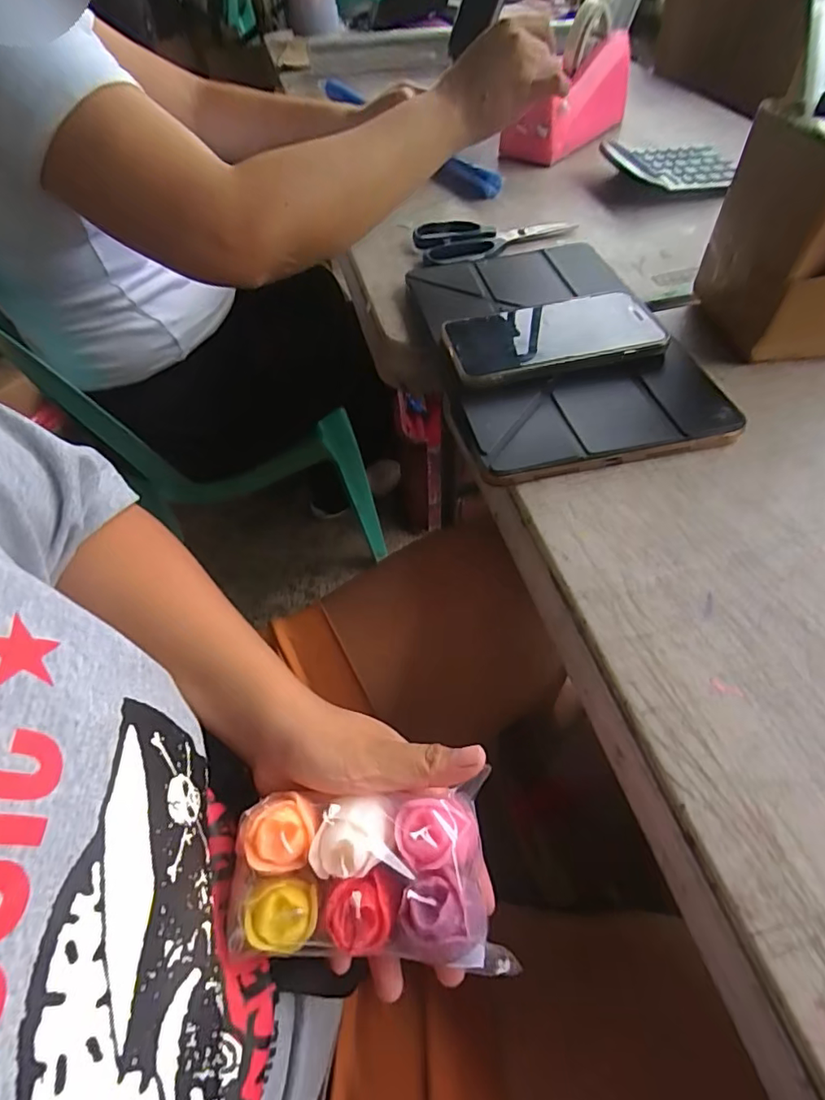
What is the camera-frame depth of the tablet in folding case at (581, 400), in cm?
42.3
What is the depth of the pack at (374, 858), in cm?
23.9
